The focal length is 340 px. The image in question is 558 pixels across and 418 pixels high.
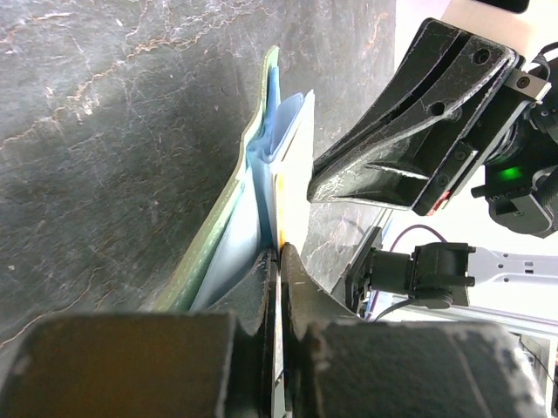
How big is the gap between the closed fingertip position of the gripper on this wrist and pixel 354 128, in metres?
0.083

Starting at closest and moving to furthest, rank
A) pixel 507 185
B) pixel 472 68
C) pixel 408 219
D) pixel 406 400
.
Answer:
1. pixel 406 400
2. pixel 472 68
3. pixel 507 185
4. pixel 408 219

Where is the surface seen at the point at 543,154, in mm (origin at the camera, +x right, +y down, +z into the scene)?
(200, -43, 261)

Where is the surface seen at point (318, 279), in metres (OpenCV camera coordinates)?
(0.036, 0.072, 0.354)

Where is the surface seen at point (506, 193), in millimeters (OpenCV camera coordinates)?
(180, -13, 274)

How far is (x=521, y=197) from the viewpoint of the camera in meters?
0.265

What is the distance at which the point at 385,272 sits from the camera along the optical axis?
0.500 m

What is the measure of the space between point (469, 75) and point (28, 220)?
0.655 feet

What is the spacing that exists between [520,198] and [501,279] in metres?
0.196

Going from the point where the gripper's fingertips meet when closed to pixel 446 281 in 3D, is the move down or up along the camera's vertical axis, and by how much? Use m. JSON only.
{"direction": "down", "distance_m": 0.074}

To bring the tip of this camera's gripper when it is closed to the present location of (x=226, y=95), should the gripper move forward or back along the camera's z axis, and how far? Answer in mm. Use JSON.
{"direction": "forward", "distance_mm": 38}

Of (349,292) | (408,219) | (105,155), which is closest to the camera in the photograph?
(105,155)

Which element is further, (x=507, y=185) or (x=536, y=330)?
(x=536, y=330)

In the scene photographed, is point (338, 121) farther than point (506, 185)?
Yes

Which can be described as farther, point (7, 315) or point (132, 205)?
point (132, 205)

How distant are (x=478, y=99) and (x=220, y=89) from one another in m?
0.137

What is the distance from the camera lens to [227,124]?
19.1 centimetres

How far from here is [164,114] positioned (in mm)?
148

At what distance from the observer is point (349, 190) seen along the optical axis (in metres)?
0.191

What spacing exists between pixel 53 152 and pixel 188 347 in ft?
0.344

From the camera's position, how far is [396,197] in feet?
0.704

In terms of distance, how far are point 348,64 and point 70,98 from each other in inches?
13.15

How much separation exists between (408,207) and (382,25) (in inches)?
17.17

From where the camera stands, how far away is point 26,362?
0.102 ft

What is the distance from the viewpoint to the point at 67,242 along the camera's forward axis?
0.115 metres

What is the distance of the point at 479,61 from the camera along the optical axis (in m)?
0.174

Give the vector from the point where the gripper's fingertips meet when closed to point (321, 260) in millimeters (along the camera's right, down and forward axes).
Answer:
(41, 33, 208)
